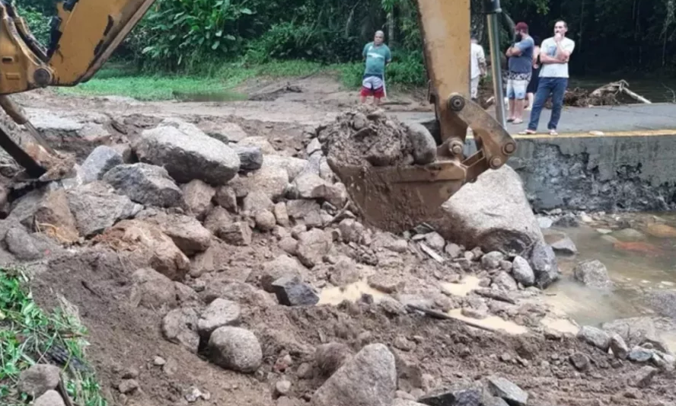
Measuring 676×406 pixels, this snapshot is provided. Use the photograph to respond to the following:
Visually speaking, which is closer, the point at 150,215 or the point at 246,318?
the point at 246,318

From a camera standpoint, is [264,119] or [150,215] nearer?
[150,215]

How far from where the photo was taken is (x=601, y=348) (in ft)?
15.9

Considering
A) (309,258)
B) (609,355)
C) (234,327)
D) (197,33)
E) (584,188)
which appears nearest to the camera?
(234,327)

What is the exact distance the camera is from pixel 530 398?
3939 millimetres

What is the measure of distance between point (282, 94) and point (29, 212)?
9.87 m

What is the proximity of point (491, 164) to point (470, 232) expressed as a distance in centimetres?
196

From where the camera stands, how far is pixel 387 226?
6518 mm

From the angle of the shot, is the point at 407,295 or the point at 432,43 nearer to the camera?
the point at 432,43

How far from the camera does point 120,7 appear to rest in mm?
4363

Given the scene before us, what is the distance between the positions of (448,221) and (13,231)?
3.98m

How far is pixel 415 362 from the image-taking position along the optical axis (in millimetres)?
4200

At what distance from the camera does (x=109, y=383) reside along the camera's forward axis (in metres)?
3.16

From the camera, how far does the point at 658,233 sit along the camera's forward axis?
8.23 metres

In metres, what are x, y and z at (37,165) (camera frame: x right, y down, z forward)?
(-2.37, -0.29, 5.40)

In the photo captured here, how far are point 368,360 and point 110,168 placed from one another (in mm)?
3334

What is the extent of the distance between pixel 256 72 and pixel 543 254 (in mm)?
12156

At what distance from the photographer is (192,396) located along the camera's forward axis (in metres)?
3.34

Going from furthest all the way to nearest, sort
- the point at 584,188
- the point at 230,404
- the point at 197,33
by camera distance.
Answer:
1. the point at 197,33
2. the point at 584,188
3. the point at 230,404

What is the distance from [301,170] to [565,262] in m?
2.87

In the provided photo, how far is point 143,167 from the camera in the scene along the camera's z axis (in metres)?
5.56

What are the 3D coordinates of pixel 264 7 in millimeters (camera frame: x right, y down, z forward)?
(-2077, -5531, 19352)

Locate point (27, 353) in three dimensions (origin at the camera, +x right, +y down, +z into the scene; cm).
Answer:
(-135, 66, 300)
